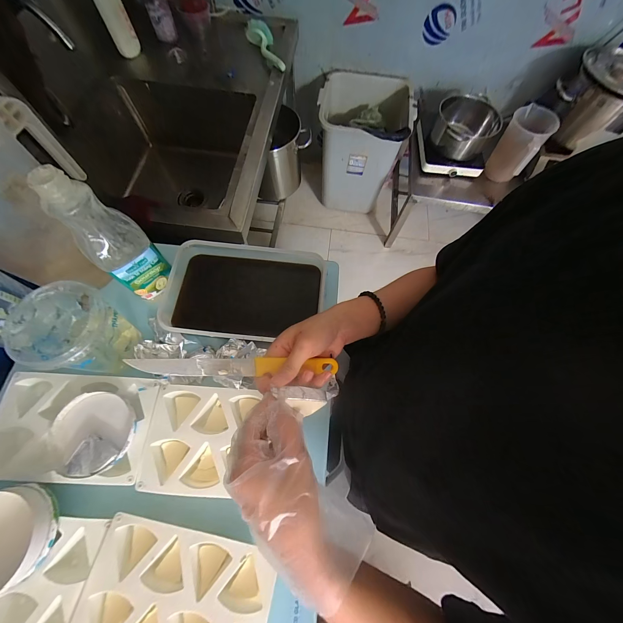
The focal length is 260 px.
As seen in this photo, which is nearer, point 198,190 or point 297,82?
point 198,190

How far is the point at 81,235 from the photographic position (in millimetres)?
344

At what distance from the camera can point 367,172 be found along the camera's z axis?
4.393 ft

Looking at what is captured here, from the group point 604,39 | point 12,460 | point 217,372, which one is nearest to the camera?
point 217,372

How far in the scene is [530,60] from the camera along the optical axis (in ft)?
4.22

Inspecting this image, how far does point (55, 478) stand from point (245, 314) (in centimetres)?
34.7

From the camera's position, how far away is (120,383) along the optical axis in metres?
0.41

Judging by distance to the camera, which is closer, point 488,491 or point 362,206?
point 488,491

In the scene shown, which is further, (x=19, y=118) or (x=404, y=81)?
(x=404, y=81)

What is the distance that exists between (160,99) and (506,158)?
143.3cm

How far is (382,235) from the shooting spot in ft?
5.10

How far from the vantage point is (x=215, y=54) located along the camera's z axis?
969mm

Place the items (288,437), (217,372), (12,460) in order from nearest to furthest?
(288,437), (217,372), (12,460)

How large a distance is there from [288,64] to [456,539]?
1.48 metres

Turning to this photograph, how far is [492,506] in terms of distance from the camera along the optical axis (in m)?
0.36

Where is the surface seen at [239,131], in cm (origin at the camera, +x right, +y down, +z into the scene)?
(-28.0, -69.9, 102.5)

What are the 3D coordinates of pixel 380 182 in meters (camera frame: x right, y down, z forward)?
(0.369, -0.691, 1.412)

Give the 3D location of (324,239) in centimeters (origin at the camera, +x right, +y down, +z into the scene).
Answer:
(7.4, -40.7, 149.7)

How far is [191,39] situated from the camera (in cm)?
93.4

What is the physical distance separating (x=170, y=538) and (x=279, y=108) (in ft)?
4.61

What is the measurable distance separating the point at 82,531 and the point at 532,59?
2.25 metres

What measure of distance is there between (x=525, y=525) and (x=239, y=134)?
4.328ft

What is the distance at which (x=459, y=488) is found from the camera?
1.281 ft
